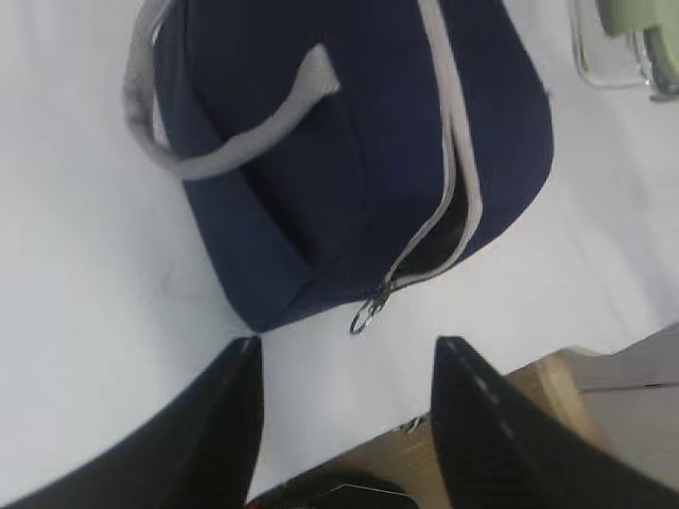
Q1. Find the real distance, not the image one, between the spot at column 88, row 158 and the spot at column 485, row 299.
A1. 0.342 meters

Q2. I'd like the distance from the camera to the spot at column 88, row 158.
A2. 0.378 meters

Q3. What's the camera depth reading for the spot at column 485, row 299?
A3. 0.467 meters

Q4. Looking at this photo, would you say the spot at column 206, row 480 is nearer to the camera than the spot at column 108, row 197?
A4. Yes

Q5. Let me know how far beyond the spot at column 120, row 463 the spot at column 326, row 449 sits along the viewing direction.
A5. 0.306 meters

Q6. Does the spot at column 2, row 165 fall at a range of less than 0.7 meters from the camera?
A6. Yes

